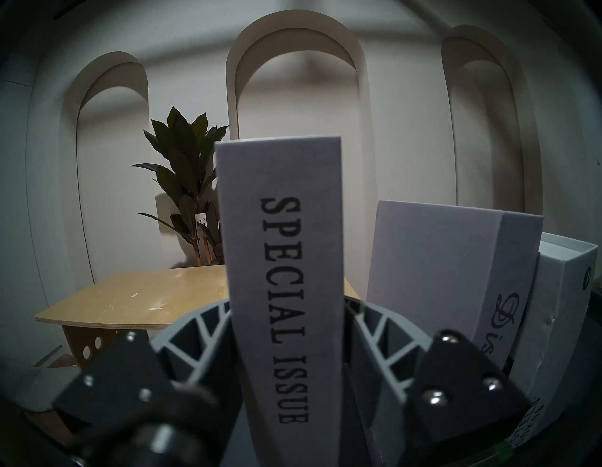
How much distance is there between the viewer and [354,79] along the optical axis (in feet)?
4.47

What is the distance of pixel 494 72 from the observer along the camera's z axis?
1.33 m

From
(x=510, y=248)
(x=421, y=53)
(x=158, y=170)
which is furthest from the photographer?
(x=421, y=53)

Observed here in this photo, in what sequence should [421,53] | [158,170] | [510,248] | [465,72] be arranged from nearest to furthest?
[510,248] → [158,170] → [421,53] → [465,72]

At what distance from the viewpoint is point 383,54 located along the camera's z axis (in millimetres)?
1170

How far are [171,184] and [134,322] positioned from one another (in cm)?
65.9

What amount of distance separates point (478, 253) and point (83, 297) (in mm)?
1252

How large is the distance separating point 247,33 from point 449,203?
1.57 m

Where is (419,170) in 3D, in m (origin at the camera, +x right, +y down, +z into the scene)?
(0.708, -0.352, 1.259)

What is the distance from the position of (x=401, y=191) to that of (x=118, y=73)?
6.899 feet

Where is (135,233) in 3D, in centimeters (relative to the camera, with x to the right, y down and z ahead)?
(-111.8, 0.8, 149.2)

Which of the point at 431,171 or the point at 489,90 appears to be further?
the point at 489,90

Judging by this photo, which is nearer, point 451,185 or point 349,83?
point 451,185

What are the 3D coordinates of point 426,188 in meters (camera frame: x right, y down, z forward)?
(0.755, -0.253, 1.271)

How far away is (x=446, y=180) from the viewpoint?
1.26 metres

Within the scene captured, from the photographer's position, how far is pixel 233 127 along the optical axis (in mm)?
1304

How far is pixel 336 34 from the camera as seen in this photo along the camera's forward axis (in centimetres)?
126.3

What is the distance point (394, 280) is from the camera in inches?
7.69

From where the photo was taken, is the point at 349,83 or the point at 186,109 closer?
the point at 186,109

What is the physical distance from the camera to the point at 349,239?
1503 millimetres

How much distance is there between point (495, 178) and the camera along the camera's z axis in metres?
1.44

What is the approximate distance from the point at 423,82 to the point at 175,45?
1.49m

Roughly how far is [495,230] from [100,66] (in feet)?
7.22
